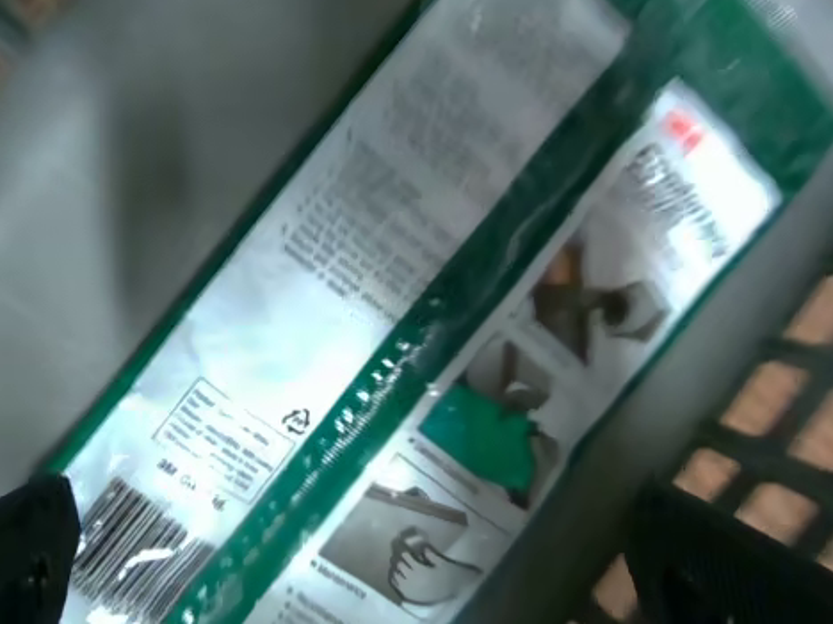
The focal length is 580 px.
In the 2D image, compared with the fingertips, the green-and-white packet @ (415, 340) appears higher.
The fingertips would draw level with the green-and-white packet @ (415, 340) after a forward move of 8.4 centimeters.
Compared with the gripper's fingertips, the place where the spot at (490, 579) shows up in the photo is lower.
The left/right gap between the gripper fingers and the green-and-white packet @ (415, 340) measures 2.2 centimeters to the right.
